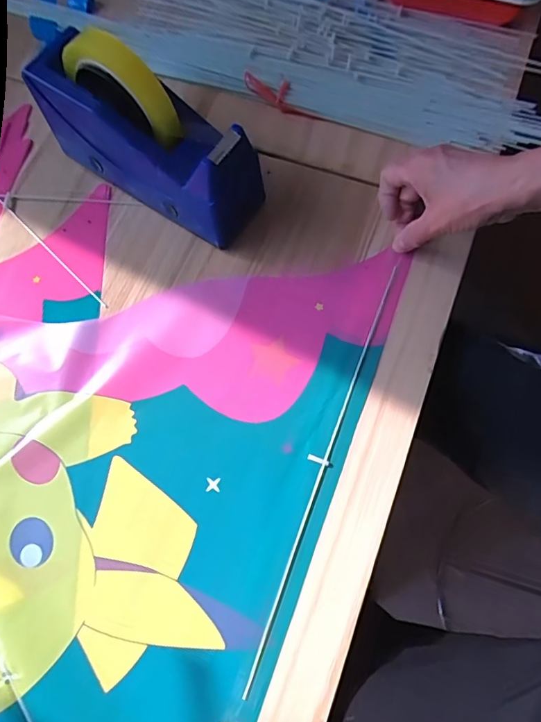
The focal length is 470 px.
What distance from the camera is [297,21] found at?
0.517 metres

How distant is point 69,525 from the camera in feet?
1.223

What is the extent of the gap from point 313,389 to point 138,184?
0.245 m

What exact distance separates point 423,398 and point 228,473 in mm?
172

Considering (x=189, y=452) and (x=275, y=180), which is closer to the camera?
(x=189, y=452)

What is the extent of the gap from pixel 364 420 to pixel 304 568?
0.125 metres

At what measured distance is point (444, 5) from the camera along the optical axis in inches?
19.91

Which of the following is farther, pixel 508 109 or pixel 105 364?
pixel 508 109

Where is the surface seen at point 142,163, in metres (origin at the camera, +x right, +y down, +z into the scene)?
(-0.106, -0.163, 0.395)

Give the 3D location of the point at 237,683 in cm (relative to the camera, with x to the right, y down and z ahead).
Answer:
(-2.3, 22.9, 33.6)

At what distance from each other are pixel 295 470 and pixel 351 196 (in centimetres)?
26.8

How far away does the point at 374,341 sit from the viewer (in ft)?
1.346

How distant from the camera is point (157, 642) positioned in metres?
0.344

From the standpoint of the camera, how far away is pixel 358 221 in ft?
1.517

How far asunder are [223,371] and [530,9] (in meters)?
0.484

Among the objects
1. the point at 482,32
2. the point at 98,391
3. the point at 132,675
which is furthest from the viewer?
the point at 482,32

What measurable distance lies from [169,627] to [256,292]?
0.275 metres

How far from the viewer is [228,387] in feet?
1.318

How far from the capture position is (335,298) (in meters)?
0.424

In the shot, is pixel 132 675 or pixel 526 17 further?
pixel 526 17

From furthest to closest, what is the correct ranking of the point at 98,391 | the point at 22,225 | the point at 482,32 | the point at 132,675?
1. the point at 482,32
2. the point at 22,225
3. the point at 98,391
4. the point at 132,675

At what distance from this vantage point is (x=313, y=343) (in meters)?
0.412

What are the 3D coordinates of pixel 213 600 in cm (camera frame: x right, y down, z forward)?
(-4.2, 17.9, 35.2)
